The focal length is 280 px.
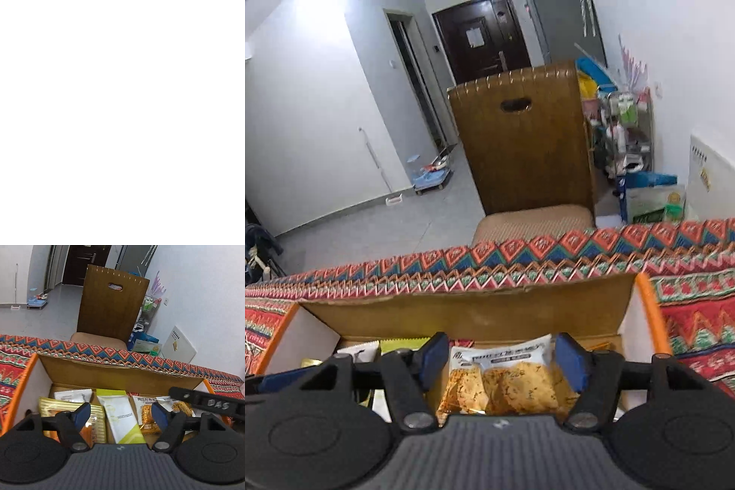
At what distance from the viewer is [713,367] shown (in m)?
0.14

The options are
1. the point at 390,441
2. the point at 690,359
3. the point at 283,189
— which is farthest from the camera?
the point at 283,189

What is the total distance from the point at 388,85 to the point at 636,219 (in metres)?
2.46

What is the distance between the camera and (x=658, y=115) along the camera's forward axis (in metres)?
1.20

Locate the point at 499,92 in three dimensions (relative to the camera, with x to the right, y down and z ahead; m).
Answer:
(0.022, -0.456, 0.749)

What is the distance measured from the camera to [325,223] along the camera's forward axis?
2.99 metres

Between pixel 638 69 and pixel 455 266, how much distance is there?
1.73 metres

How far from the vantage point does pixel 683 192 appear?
3.473 feet

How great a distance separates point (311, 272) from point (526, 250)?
0.40m

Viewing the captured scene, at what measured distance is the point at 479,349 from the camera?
206 millimetres

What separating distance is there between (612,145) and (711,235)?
5.015 feet

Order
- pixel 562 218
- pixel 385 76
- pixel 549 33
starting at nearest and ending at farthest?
pixel 562 218 < pixel 549 33 < pixel 385 76

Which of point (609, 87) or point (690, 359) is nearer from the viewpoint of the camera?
point (690, 359)

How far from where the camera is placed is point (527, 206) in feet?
2.95

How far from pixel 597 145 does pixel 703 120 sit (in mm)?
1088

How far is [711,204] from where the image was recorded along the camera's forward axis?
788 mm

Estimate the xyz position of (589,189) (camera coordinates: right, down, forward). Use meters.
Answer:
(0.306, -0.178, 0.824)

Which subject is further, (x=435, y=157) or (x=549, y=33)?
(x=435, y=157)

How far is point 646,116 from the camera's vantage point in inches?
51.41

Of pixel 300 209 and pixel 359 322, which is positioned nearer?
pixel 359 322

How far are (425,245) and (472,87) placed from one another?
1254 millimetres

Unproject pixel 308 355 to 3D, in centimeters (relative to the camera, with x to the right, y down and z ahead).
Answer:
(-19.4, 11.0, 23.3)

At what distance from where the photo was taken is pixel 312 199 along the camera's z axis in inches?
111.48
